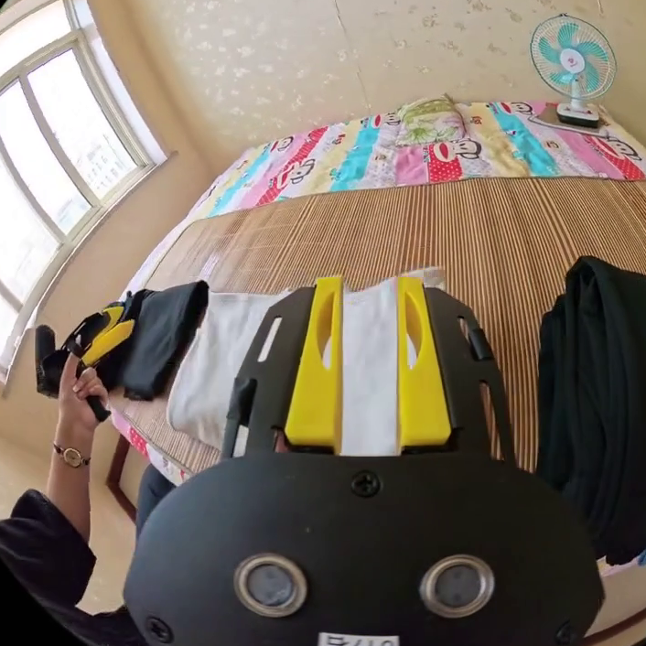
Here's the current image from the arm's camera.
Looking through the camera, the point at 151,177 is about 1.50 metres away.
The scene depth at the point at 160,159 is 1.55 metres.
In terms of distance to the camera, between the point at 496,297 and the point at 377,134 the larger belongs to the point at 377,134.
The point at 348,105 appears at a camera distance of 1.21 metres.
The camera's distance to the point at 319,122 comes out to 1.36 metres.
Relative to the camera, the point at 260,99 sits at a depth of 1.30 metres.
